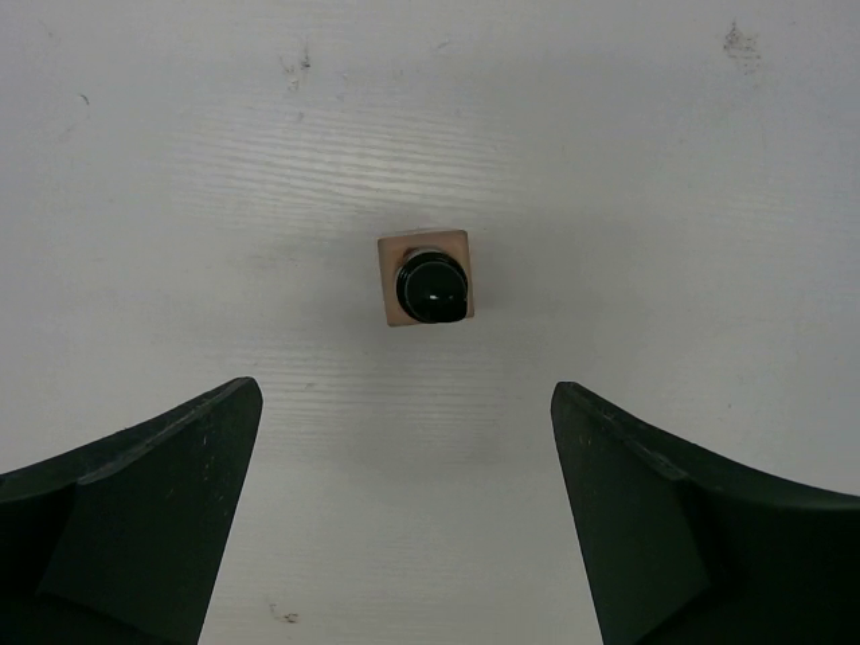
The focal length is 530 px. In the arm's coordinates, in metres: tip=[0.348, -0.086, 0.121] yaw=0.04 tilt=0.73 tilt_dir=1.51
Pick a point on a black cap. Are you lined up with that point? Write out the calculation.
Black cap: at (432, 278)
Spot straight below the gripper: (394, 334)
Error right in the image ≈ 0.008 m
Error up in the image ≈ 0.032 m
Image right, in the arm's axes = (cos(yaw), sin(yaw)) = (cos(0.04), sin(0.04)) = (0.999, 0.040)
Image up, in the arm's axes = (-sin(yaw), cos(yaw)) = (-0.040, 0.999)
Move = error right * image right + error up * image up = 0.008 * (0.999, 0.040) + 0.032 * (-0.040, 0.999) = (0.007, 0.032) m
Goal = tip + move = (0.348, -0.086) + (0.007, 0.032) = (0.355, -0.054) m
Length of the move = sqrt(0.007^2 + 0.032^2) = 0.033 m
Lined up (within 0.02 m)? 0.033 >= 0.02, so no
